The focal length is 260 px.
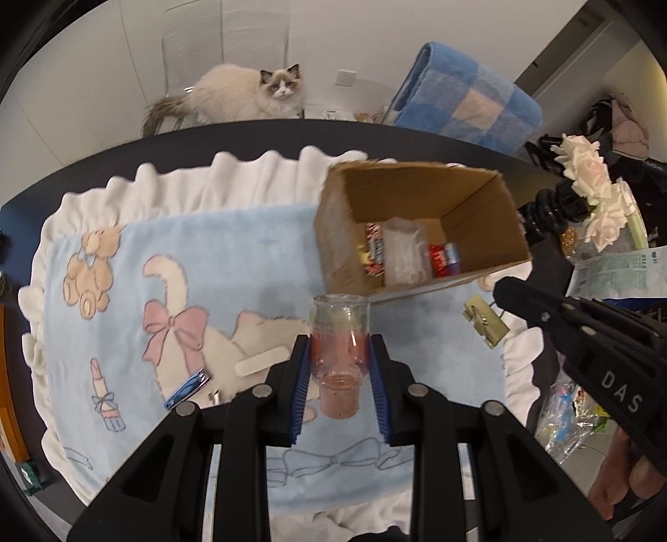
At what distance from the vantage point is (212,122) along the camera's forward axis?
0.643 metres

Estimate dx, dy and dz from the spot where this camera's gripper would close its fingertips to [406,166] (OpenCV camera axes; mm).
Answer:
(58, -129, 72)

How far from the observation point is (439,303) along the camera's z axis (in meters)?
0.323

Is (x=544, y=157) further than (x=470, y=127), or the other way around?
(x=544, y=157)

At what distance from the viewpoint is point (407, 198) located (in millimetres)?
272

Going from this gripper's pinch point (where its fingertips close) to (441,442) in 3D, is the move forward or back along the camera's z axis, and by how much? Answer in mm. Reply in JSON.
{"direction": "back", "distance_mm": 76}

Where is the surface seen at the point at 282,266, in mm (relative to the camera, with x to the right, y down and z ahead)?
(-65, -10, 292)

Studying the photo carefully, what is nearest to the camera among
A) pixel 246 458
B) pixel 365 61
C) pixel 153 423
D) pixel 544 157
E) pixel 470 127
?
pixel 246 458

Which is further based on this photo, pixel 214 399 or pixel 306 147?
pixel 306 147

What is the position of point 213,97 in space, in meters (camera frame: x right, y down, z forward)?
(-0.378, -0.534, 0.561)

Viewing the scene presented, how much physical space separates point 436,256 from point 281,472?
13.23 inches

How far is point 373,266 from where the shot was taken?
0.306 m

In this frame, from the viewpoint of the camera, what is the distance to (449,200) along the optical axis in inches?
11.51

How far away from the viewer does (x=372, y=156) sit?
370 millimetres

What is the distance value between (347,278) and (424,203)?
0.529ft

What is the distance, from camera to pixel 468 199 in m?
0.289

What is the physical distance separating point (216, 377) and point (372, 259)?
0.229 metres

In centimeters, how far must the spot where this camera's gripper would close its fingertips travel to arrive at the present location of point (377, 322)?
17.6

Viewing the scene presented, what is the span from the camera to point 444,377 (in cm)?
30.0

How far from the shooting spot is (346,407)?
0.386 ft

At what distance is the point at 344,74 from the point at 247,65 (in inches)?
17.77

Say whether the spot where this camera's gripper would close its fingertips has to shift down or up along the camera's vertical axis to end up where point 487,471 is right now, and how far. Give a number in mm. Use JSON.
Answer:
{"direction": "down", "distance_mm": 20}

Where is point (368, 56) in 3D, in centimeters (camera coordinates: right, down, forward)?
(13.1, -97.5, 81.9)

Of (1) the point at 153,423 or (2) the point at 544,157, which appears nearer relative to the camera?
(1) the point at 153,423

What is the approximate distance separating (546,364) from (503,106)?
2.139 feet

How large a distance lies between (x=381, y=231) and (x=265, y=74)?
62.9 centimetres

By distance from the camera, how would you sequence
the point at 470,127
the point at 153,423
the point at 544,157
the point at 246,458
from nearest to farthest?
the point at 246,458 → the point at 153,423 → the point at 470,127 → the point at 544,157
